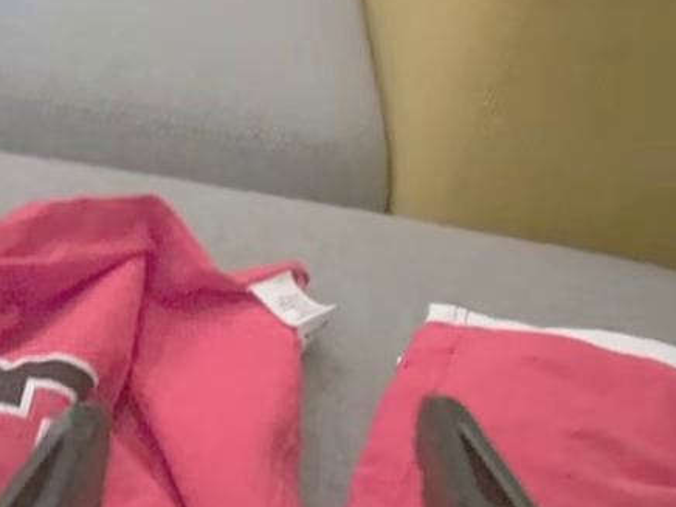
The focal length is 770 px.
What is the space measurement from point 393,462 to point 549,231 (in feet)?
1.294

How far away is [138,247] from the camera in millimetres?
320

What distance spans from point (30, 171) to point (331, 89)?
329 mm

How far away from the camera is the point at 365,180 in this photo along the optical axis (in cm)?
68.0

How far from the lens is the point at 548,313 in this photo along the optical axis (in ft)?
1.435

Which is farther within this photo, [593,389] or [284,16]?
[284,16]

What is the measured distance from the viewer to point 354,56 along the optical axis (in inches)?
30.97

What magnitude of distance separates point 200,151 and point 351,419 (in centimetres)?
36.1

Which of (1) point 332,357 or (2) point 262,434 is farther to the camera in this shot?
(1) point 332,357

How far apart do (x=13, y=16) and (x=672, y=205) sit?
547 millimetres

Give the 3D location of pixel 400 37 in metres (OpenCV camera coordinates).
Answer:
(0.057, -0.203, 0.778)

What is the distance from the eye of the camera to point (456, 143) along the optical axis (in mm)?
607

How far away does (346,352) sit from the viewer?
1.157 ft

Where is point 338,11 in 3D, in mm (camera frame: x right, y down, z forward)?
(-3, -261, 884)

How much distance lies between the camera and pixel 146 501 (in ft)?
0.768

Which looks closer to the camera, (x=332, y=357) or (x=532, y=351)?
(x=532, y=351)

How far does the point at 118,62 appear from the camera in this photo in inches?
25.04

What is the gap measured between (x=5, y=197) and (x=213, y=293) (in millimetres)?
149

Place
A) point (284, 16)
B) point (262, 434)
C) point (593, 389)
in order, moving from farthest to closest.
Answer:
point (284, 16), point (593, 389), point (262, 434)

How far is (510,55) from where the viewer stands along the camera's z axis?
55.8cm

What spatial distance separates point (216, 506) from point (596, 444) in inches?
5.44

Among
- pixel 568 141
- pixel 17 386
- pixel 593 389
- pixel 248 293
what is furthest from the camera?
pixel 568 141

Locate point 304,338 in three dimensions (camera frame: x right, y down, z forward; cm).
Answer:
(-1.5, 3.8, 33.7)
